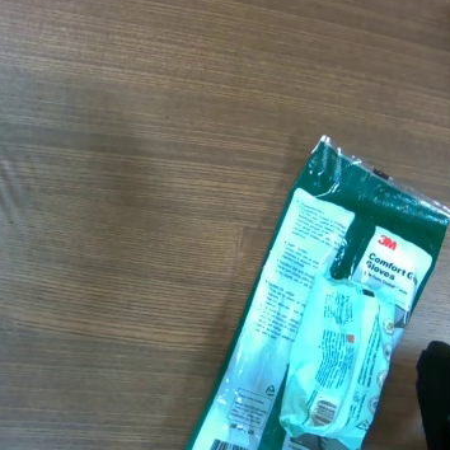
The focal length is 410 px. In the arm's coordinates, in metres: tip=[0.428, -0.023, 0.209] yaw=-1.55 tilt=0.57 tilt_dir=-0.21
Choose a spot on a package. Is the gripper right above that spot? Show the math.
Package: at (361, 228)
Spot straight below the gripper: (159, 295)
Gap right in the picture ≈ 0.157 m
Gap up in the picture ≈ 0.054 m
Picture right, in the arm's axes = (cos(yaw), sin(yaw)) = (cos(-1.55), sin(-1.55)) = (0.021, -1.000)
Picture up, in the arm's axes = (-sin(yaw), cos(yaw)) = (1.000, 0.021)
Move = gap right · picture right + gap up · picture up = 0.157 · (0.021, -1.000) + 0.054 · (1.000, 0.021) = (0.057, -0.156) m
Goal = tip + move = (0.428, -0.023) + (0.057, -0.156) = (0.485, -0.179) m
Distance to move = √(0.057² + (-0.156)²) = 0.166 m
Lined up (within 0.02 m)? 0.166 ≥ 0.02, so no
